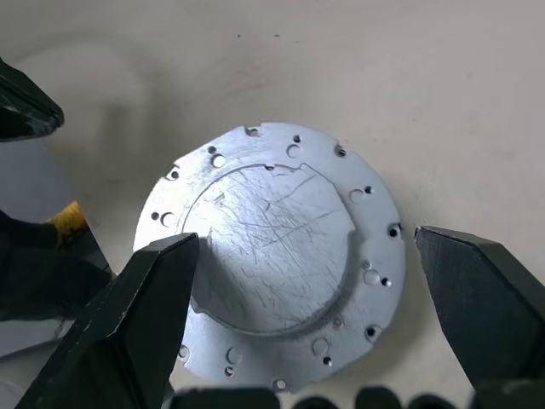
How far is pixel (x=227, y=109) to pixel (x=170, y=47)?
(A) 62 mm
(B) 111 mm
(A) 62 mm
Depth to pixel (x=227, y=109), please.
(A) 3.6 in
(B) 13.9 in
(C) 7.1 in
(C) 7.1 in
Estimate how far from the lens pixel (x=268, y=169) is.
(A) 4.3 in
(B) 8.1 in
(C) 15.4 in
(A) 4.3 in
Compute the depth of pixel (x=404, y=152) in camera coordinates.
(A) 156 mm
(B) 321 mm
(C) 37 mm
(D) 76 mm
(A) 156 mm
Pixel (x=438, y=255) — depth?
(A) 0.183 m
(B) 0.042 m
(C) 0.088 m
(C) 0.088 m
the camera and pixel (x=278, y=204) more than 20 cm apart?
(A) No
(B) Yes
(A) No
